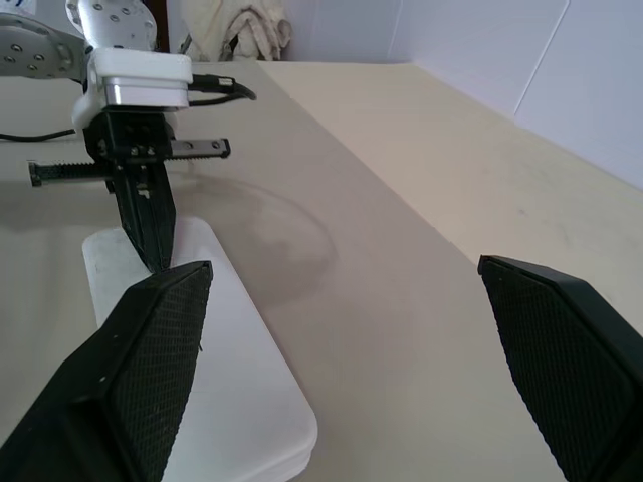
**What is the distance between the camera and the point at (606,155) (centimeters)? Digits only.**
59.6

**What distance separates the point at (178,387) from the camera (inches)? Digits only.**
3.1

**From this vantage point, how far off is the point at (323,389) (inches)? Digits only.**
9.3

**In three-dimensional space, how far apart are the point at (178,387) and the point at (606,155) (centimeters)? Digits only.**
71.7

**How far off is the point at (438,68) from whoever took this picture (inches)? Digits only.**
32.7

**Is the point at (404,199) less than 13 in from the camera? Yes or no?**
No

